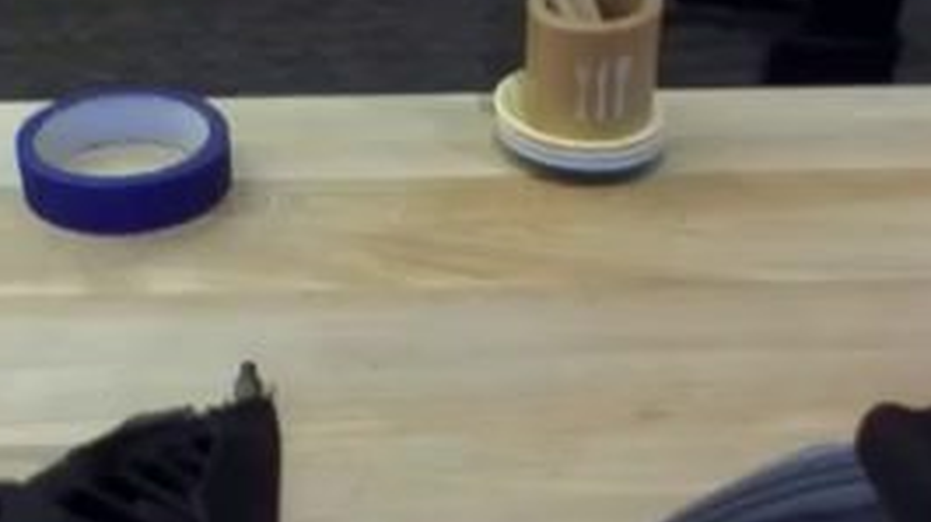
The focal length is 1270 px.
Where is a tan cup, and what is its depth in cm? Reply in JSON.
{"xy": [593, 61], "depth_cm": 55.9}
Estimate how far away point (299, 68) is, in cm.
276.3
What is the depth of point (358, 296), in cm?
51.6
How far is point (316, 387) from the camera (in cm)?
47.0
